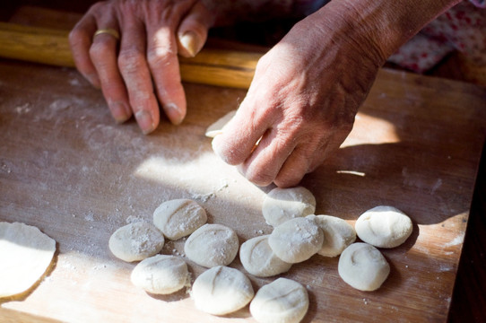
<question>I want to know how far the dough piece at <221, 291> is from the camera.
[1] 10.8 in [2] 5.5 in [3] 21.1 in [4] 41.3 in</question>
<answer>3</answer>
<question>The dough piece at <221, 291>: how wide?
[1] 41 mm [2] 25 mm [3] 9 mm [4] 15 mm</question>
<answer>1</answer>
